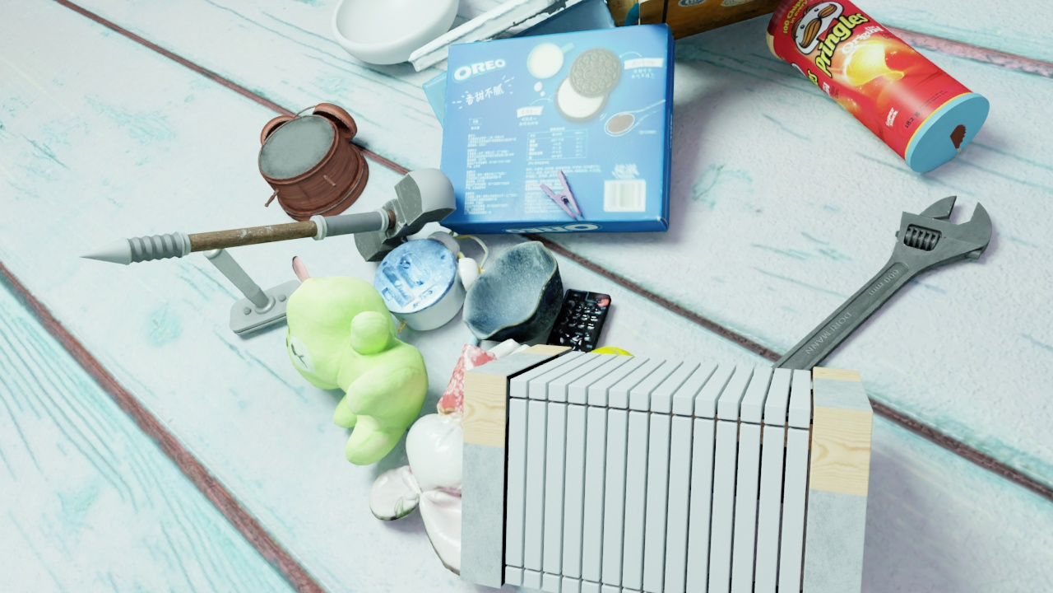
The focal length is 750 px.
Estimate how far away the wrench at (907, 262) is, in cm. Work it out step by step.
Edge pixels: (773, 364), (990, 220)
Real span parallel to the image plane ~ 22.3 cm
Span in the image = sqrt((990 - 773)**2 + (364 - 220)**2) = 260 px
Distance from the camera = focal length * real span / span in the image = 750 * 22.3 / 260 = 64.3 cm
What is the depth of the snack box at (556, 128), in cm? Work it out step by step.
Edge pixels: (442, 125), (672, 125)
Real span parallel to the image plane ~ 23.6 cm
Span in the image = 672 - 442 = 230 px
Distance from the camera = focal length * real span / span in the image = 750 * 23.6 / 230 = 77.0 cm
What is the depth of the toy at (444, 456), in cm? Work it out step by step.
Edge pixels: (514, 341), (445, 567)
Real span parallel to the image plane ~ 20.3 cm
Span in the image = sqrt((514 - 445)**2 + (567 - 341)**2) = 236 px
Distance from the camera = focal length * real span / span in the image = 750 * 20.3 / 236 = 64.5 cm
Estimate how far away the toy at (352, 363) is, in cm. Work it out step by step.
Edge pixels: (293, 257), (398, 441)
Real span parallel to the image plane ~ 19.8 cm
Span in the image = sqrt((398 - 293)**2 + (441 - 257)**2) = 212 px
Distance from the camera = focal length * real span / span in the image = 750 * 19.8 / 212 = 70.0 cm
